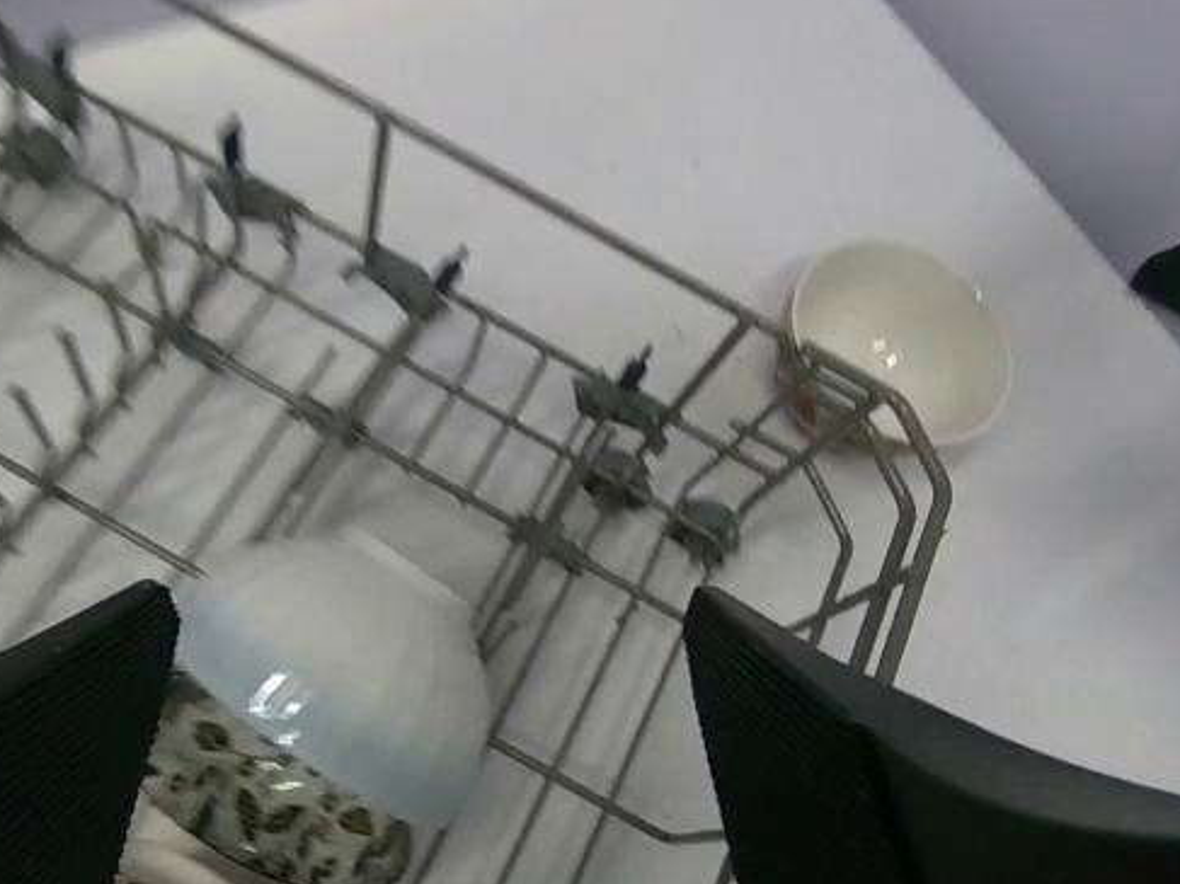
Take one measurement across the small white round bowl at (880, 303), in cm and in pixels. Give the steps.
Actual size ≈ 11.4 cm
Edges: (817, 262), (1005, 403)
Apparent size = sqrt((1005 - 817)^2 + (403 - 262)^2) = 235 px
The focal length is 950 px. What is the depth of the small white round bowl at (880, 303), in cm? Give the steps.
Distance from the camera = focal length * actual size / apparent size = 950 * 11.4 / 235 = 46.1 cm
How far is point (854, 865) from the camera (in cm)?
8.4
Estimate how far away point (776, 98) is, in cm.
58.8
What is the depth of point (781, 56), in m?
0.602
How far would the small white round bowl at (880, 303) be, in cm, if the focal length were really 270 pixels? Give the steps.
Distance from the camera = focal length * actual size / apparent size = 270 * 11.4 / 235 = 13.1 cm
